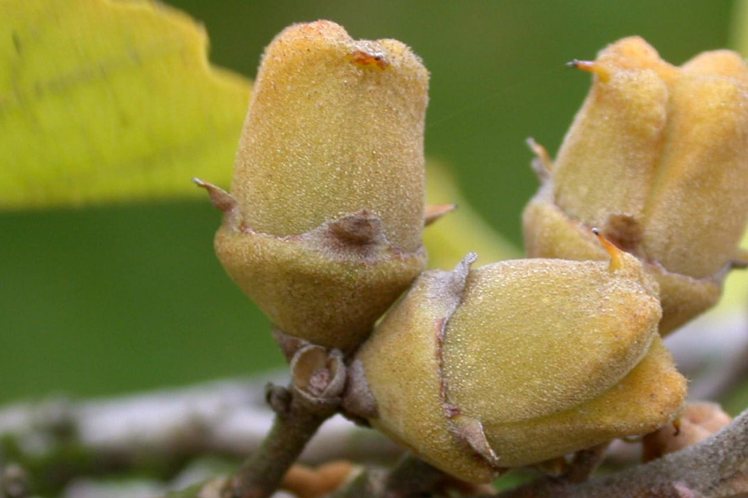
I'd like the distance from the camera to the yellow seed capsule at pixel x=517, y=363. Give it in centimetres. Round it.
Around 7 centimeters
